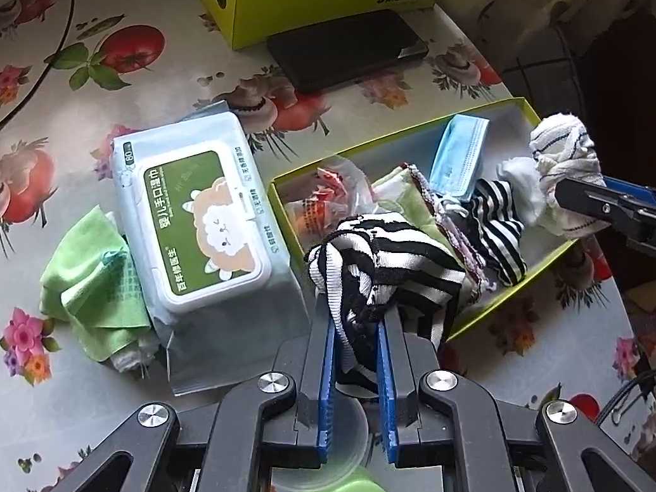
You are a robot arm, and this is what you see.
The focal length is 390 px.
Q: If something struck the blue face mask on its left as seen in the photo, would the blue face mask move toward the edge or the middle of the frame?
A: The edge
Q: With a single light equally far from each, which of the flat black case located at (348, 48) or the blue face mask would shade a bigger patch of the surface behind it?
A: The flat black case
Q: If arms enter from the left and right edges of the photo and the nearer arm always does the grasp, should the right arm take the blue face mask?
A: Yes
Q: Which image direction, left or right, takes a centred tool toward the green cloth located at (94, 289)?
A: Left
